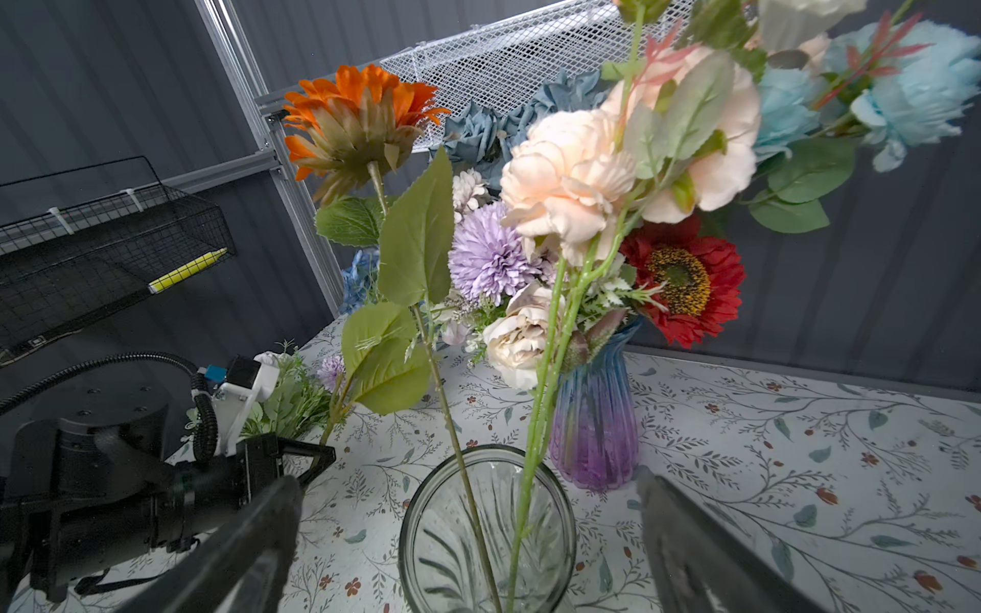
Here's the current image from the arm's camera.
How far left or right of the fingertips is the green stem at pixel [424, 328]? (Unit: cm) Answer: 2.8 left
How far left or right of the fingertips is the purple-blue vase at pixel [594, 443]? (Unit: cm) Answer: 13.2 right
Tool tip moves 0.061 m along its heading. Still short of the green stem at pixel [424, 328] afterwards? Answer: yes
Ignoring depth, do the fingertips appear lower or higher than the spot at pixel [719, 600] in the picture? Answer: higher
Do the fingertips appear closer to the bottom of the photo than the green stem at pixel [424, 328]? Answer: yes
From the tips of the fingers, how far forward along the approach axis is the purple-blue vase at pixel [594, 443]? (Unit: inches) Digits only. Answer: 7.8
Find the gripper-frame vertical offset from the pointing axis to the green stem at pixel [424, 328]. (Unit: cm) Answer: 2.5 down
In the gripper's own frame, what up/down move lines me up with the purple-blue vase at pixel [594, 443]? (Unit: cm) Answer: 20.5 down
